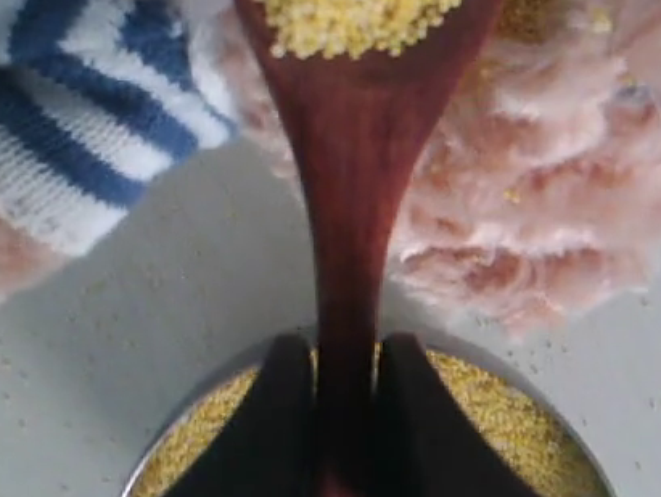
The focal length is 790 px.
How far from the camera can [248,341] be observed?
0.29 m

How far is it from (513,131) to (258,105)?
45mm

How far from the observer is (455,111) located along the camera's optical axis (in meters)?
0.12

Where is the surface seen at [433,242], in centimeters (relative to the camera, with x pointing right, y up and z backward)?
(2.0, 0.1, -15.7)

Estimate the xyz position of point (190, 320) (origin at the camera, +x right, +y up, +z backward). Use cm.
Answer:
(-5.0, -2.6, -29.0)

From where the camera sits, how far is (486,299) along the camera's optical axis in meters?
0.17

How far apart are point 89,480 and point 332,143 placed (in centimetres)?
23.7

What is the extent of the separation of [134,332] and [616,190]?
20.0 centimetres

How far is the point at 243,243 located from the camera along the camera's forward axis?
0.938 ft

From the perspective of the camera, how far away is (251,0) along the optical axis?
98 mm

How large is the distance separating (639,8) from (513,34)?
0.02 m

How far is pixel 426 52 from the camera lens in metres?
0.10

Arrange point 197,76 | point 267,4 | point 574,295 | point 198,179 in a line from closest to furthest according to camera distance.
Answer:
point 267,4, point 197,76, point 574,295, point 198,179

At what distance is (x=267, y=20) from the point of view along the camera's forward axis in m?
0.10

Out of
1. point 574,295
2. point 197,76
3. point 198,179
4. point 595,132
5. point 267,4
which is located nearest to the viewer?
point 267,4

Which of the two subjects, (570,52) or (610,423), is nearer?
(570,52)

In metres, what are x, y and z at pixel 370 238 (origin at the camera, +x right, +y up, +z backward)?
(0.005, 0.001, -0.105)

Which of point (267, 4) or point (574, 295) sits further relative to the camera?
point (574, 295)

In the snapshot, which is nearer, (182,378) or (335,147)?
(335,147)

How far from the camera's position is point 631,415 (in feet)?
0.96

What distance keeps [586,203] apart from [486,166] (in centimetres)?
2.2

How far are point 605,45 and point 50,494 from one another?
266mm

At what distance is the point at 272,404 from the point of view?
0.321ft
